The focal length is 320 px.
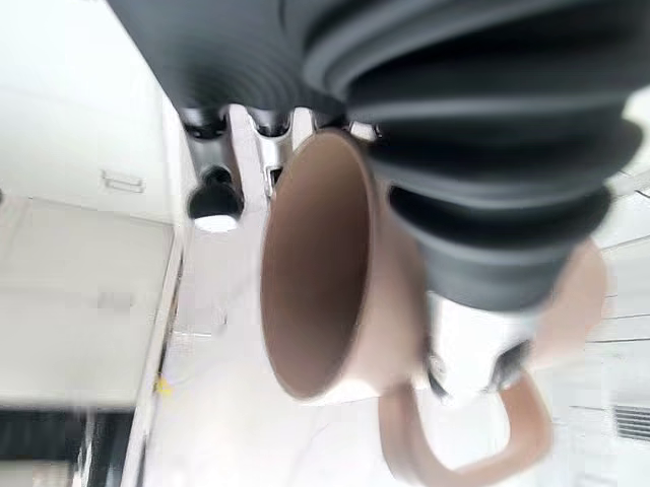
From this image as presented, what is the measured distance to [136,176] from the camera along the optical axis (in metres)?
1.070

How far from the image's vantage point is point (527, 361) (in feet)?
0.318

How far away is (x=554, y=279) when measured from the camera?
0.203ft

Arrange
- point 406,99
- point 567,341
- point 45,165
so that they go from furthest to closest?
point 45,165 > point 567,341 > point 406,99

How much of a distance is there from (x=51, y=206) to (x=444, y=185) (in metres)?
1.631

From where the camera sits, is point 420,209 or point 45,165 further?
point 45,165

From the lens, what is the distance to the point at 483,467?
12.6cm

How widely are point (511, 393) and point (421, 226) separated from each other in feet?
0.393

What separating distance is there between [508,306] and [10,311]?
156.6 centimetres

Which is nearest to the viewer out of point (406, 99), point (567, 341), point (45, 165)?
point (406, 99)

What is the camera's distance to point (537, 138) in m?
0.047

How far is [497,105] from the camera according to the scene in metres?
0.044

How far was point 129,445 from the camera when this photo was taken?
115.2 cm

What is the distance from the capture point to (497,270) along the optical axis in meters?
0.058

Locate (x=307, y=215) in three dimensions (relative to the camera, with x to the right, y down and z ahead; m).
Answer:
(-0.012, -0.023, 0.157)

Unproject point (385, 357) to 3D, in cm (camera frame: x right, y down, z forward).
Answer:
(1.5, 2.7, 9.0)

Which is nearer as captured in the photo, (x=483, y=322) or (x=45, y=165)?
(x=483, y=322)

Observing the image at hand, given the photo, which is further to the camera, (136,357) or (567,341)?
(136,357)

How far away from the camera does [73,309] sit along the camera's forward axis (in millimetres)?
1182

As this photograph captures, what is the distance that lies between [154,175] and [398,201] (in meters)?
1.206

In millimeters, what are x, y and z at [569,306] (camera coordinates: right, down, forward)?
(79, 15, 106)

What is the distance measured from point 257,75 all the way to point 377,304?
62 mm

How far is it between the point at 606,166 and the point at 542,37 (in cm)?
2.1
